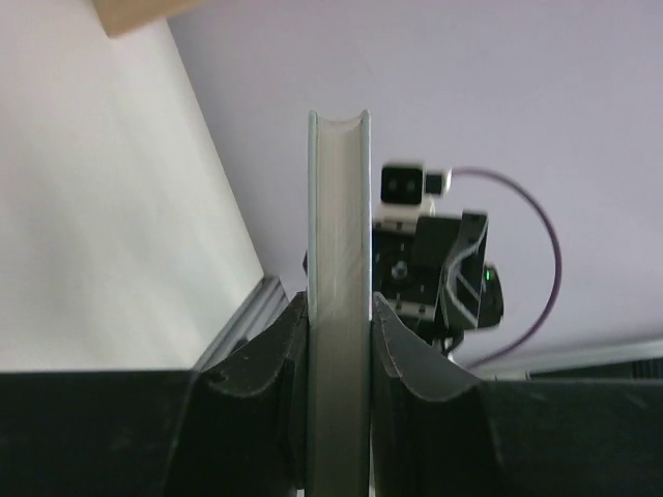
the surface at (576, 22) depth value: 627 mm
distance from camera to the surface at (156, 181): 551 mm
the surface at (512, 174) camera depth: 730 mm
